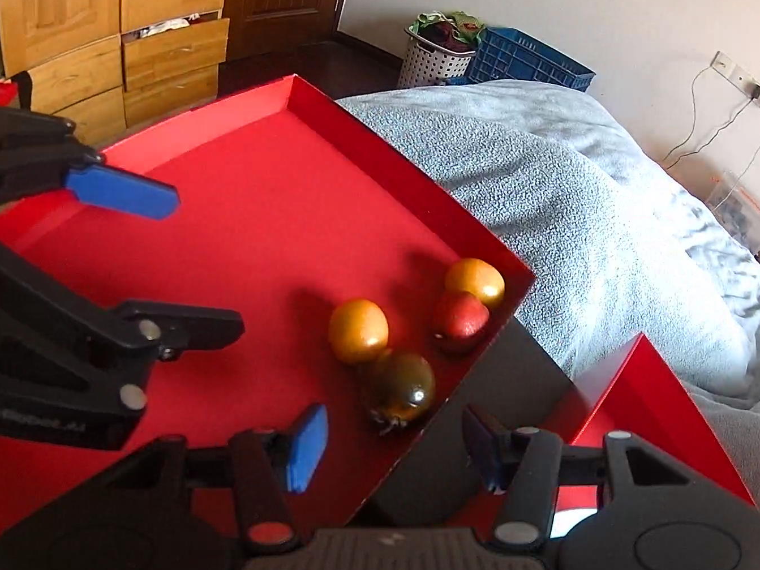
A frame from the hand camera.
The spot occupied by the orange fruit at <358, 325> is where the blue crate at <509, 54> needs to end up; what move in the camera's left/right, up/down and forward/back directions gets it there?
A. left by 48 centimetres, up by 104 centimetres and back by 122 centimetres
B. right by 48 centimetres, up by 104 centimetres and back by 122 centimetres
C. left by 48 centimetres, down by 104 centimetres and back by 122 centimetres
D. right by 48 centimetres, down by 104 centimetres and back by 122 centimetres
C. left by 48 centimetres, down by 104 centimetres and back by 122 centimetres
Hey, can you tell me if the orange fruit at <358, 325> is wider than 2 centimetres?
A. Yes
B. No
A. Yes
